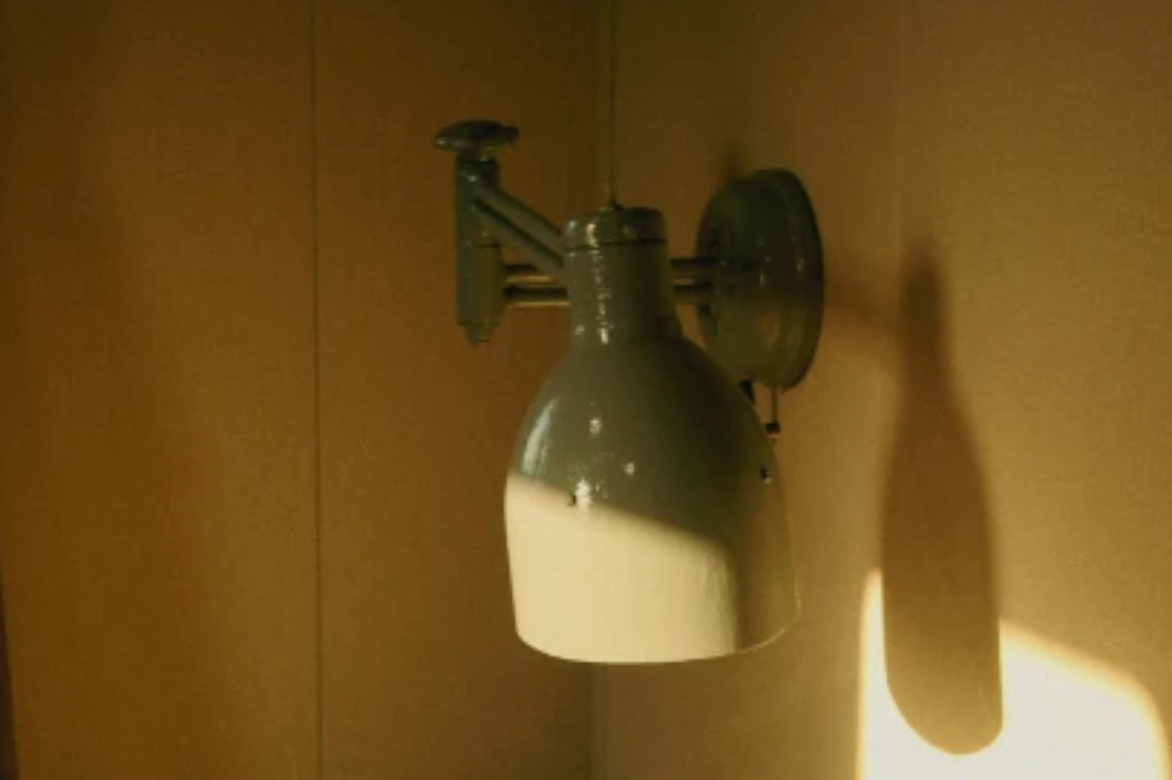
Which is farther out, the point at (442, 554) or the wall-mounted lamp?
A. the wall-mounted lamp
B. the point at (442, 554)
B.
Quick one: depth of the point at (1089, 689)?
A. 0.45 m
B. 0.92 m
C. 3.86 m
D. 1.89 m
D.
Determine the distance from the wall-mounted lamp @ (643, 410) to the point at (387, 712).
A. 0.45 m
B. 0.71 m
B.
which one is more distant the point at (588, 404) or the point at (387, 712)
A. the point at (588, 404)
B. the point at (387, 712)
B.
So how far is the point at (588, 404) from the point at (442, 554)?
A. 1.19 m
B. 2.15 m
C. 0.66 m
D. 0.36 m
C.
